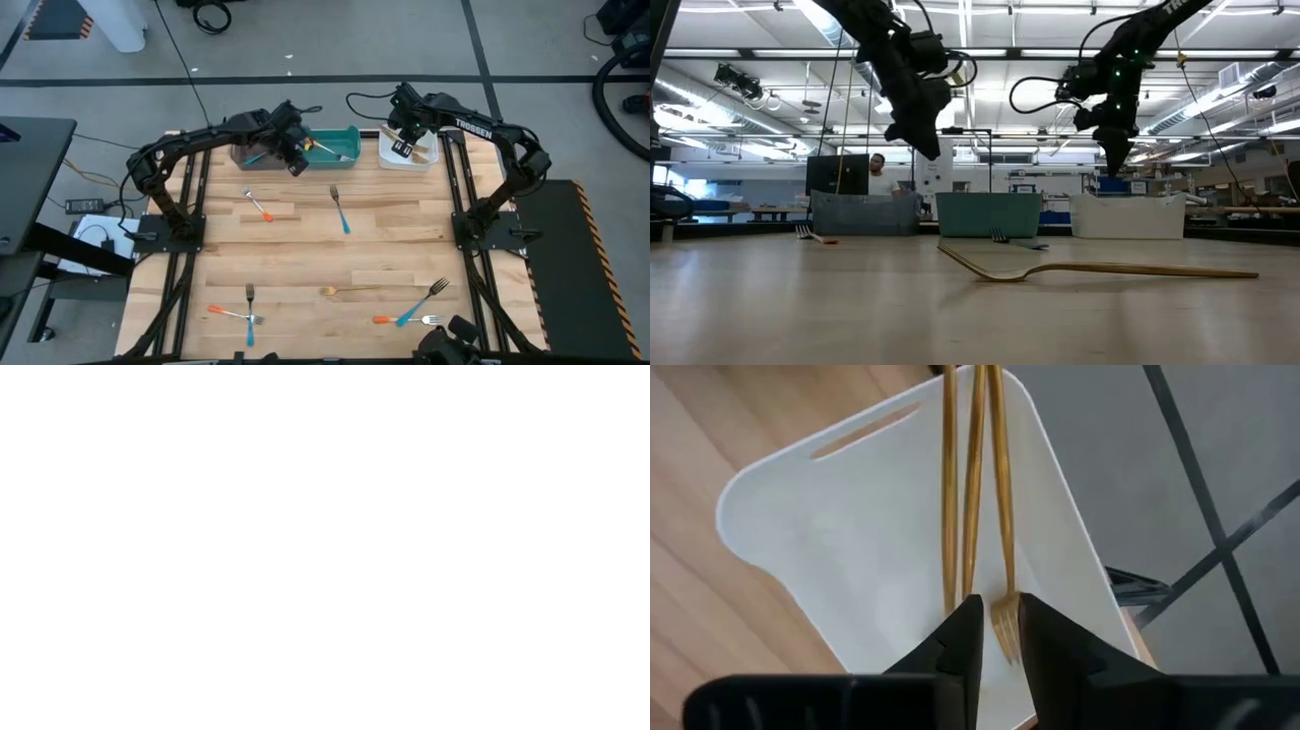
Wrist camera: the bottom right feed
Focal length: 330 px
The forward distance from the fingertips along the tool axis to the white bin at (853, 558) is 96 mm.
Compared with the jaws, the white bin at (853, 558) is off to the left.
